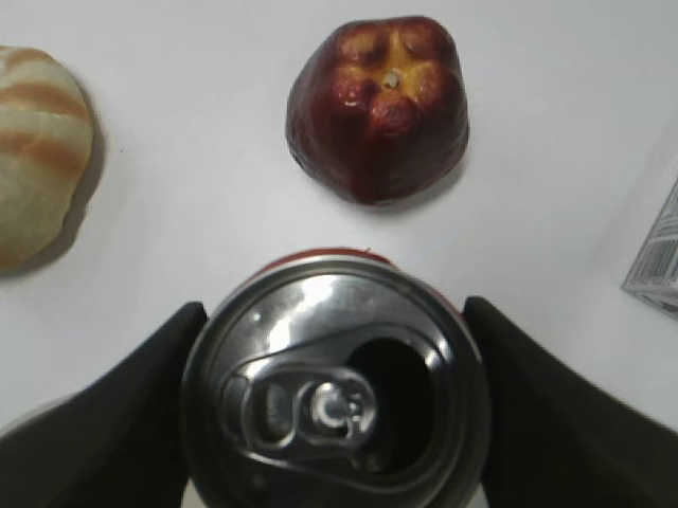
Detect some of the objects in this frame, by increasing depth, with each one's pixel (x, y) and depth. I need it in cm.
1. dark red apple: [377, 114]; 16.9 cm
2. striped bread roll: [46, 124]; 22.7 cm

